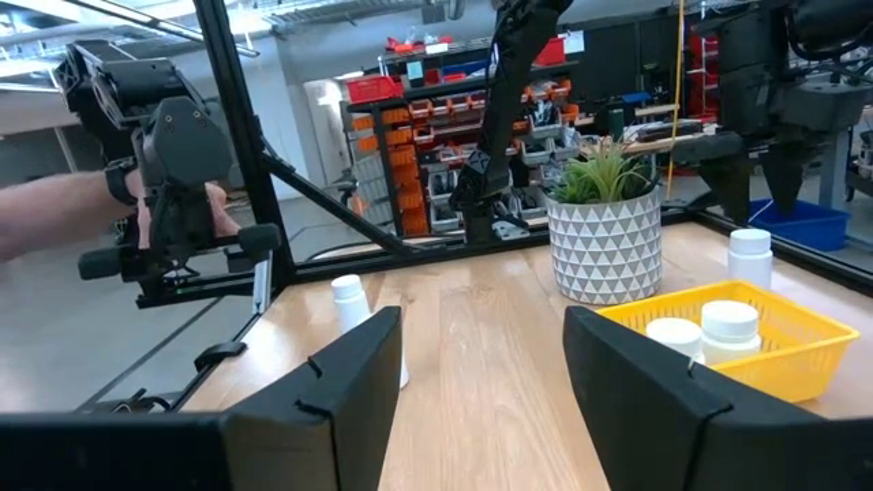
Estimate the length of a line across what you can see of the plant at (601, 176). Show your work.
Actual span ≈ 7.0 cm
Opposite edges: (600, 144), (603, 202)
Apparent span = √((603 − 600)² + (202 − 144)²) = 58 px
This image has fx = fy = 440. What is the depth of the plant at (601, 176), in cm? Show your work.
Depth = focal length × actual span / apparent span = 440 × 7.0 / 58 = 53.1 cm
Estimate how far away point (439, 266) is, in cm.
76.1
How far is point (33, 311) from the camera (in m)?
3.688
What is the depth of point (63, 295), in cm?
402.8
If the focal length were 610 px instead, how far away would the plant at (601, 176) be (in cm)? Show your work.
Depth = focal length × actual span / apparent span = 610 × 7.0 / 58 = 73.6 cm
